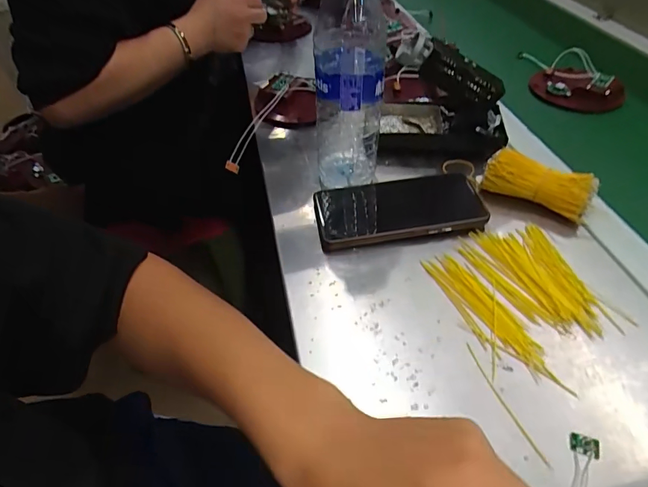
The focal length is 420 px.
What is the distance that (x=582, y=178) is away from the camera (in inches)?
15.70

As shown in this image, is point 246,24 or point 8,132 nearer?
point 246,24

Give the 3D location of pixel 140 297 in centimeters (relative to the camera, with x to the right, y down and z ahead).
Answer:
(-13.1, 3.9, 30.0)

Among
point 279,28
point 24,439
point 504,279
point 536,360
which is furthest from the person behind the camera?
point 279,28

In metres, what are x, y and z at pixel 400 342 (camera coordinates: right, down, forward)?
(0.060, 0.077, 0.329)

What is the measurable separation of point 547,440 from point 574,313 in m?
0.111

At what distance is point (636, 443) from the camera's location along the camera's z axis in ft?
0.889

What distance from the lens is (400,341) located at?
1.081ft

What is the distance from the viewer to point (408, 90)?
1.837 feet

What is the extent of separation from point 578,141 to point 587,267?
0.290m

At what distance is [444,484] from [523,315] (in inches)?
8.21

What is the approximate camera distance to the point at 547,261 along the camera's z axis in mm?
376

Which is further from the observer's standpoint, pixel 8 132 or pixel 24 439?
pixel 8 132

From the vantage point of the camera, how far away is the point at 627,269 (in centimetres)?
37.6

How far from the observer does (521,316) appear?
0.340 meters

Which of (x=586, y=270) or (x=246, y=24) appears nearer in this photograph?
(x=586, y=270)

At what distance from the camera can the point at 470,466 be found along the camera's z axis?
175 mm

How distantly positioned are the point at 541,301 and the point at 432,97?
0.992ft

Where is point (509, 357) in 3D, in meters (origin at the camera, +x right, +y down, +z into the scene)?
(0.140, 0.085, 0.316)

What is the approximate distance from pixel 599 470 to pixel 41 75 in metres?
0.674

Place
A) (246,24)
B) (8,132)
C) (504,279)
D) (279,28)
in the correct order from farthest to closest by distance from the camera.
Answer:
(8,132)
(279,28)
(246,24)
(504,279)

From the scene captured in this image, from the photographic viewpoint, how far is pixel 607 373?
0.304 metres

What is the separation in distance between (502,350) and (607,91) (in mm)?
434
